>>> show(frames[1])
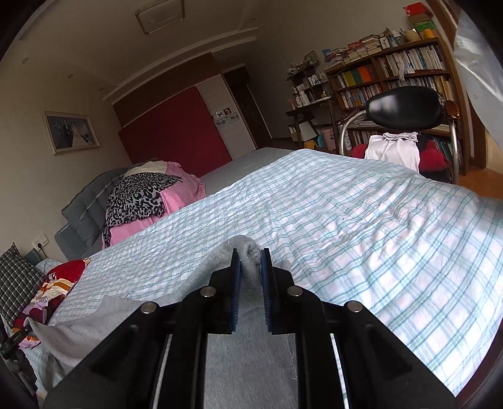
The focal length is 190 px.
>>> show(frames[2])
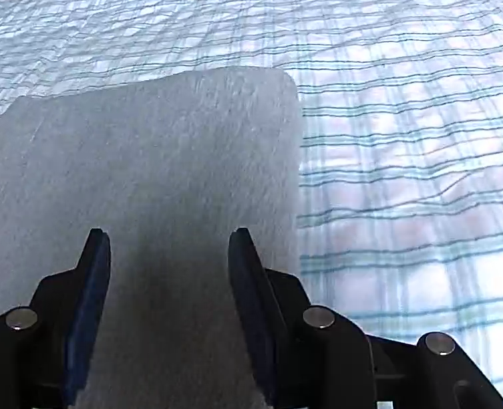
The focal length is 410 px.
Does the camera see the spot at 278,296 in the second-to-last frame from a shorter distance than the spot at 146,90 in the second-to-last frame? Yes.
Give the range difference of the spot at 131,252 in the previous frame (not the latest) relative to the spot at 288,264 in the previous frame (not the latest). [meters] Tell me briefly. Roughly 0.41 m farther from the camera.
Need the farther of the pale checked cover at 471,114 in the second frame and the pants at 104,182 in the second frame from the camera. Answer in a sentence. The pale checked cover lies farther out.
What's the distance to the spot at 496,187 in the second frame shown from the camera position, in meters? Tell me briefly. 0.21 m from the camera.
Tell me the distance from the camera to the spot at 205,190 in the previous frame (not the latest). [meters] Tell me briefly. Estimated at 1.92 m.
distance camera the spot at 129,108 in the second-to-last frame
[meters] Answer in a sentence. It's 3.20 m away.
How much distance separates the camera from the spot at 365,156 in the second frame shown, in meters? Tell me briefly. Roughly 0.25 m.
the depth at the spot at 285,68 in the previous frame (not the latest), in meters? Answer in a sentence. It's roughly 3.00 m from the lens.
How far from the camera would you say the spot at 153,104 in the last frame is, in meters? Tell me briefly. Roughly 0.23 m from the viewpoint.
